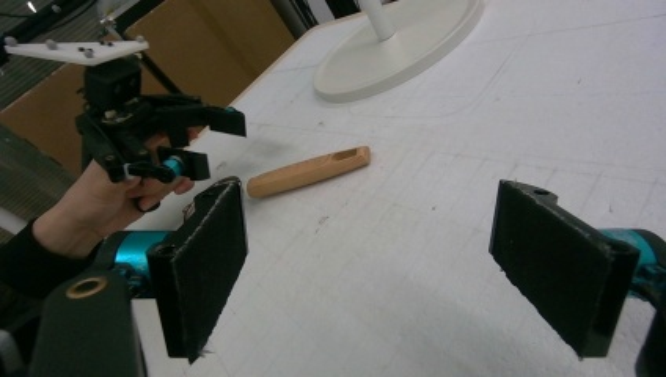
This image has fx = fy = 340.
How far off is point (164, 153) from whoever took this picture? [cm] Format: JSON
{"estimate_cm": 27.5}

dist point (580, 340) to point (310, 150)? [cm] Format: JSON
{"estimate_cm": 28.7}

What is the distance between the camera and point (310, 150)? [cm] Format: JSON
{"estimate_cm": 33.7}

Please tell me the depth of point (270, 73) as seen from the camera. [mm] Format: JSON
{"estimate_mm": 620}

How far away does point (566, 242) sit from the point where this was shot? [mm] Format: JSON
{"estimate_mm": 70}

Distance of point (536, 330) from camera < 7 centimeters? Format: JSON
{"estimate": false}

